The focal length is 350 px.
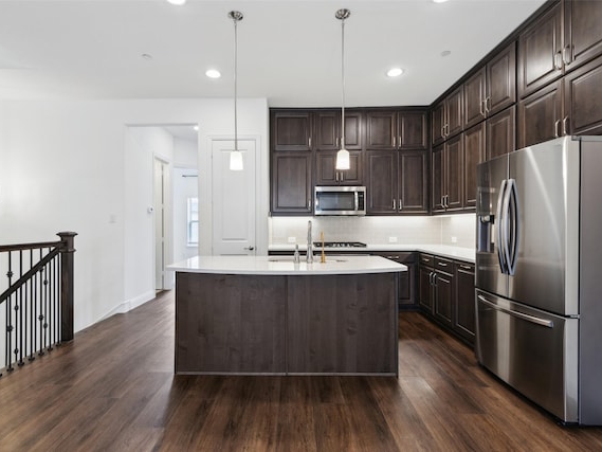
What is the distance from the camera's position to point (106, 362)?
3089 millimetres

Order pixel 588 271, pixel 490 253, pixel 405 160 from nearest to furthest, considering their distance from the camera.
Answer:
pixel 588 271, pixel 490 253, pixel 405 160

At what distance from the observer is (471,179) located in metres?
3.98

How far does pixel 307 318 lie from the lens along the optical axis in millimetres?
2827

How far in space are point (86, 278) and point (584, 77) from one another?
5515mm

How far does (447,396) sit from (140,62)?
4.15 metres

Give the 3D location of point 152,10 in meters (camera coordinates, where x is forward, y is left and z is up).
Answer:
(2.74, 1.18, 1.72)

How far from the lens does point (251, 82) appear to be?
410 cm

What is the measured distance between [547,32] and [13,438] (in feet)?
14.9

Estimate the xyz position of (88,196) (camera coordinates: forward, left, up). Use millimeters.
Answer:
(4677, 2909, 404)

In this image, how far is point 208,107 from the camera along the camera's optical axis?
15.4ft

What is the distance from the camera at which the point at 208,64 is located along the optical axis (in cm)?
366

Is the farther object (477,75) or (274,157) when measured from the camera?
(274,157)

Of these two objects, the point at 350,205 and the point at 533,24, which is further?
the point at 350,205

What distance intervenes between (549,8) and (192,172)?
21.0 ft

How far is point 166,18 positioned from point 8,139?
3395 millimetres

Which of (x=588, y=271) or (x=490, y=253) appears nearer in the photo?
(x=588, y=271)

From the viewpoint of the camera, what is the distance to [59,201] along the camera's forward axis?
4657 millimetres

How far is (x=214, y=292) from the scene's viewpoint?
283cm

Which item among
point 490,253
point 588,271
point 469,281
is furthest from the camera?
point 469,281

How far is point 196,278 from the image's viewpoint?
9.27 ft

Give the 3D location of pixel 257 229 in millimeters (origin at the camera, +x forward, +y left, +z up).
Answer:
(4686, 588, -43)

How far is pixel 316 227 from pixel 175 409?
3386 millimetres
